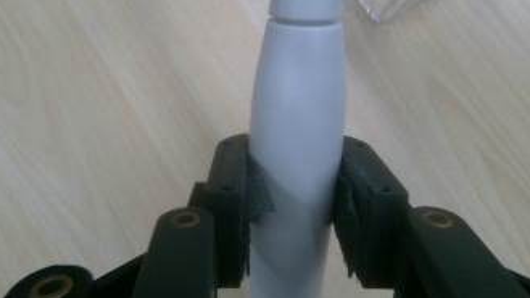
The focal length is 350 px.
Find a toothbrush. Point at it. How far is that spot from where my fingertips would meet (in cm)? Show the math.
Where the fingertips would meet: pixel (284, 158), depth ≈ 11.2 cm
Toothbrush: pixel (298, 91), depth ≈ 7.9 cm
Forward = object depth - fingertip depth = 7.9 - 11.2 = -3.3 cm
Right of the fingertips ≈ 0.1 cm
Down from the fingertips ≈ -1.7 cm
Total distance = √(forward² + right² + down²) = √((-3.3)² + 0.1² + (-1.7)²) = 3.7 cm
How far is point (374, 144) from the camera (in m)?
0.19
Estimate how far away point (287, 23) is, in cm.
7.8
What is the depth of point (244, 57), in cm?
19.4
